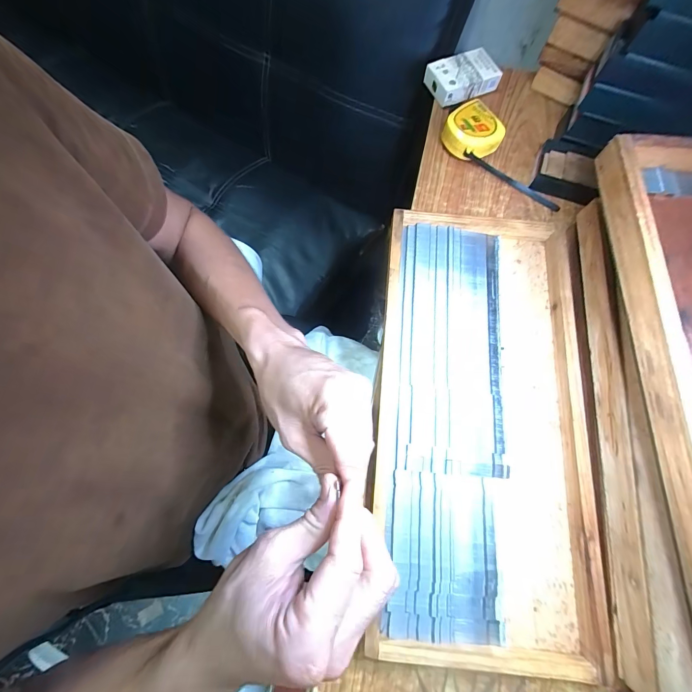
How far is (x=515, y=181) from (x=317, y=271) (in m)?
0.47

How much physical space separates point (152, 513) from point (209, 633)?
0.463 feet

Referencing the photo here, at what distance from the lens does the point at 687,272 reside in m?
0.27

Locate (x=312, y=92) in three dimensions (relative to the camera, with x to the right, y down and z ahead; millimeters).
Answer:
(-73, -546, 706)

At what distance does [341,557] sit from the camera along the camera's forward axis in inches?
7.09

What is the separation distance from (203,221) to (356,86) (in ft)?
2.16

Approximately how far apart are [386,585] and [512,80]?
0.63m

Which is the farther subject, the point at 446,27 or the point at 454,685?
the point at 446,27

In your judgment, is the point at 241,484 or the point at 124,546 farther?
the point at 241,484

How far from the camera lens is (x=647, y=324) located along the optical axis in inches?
9.55

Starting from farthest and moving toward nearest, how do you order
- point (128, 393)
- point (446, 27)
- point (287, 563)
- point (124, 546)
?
1. point (446, 27)
2. point (124, 546)
3. point (128, 393)
4. point (287, 563)

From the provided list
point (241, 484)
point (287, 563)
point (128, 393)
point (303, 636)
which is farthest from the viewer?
point (241, 484)

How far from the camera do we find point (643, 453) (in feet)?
0.86

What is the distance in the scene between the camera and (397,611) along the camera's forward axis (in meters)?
0.28

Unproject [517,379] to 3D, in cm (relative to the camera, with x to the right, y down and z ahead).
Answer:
(18.3, 3.6, 34.9)

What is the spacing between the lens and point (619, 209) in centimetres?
27.1

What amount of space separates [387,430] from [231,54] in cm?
92.4

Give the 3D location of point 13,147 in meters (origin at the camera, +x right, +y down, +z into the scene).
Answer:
(-0.182, -0.108, 0.179)

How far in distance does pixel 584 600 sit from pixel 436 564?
125mm

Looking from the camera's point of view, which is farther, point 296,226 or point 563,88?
point 296,226

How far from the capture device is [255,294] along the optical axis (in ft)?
1.03

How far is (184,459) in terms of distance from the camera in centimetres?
31.1

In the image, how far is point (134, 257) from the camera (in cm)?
26.0
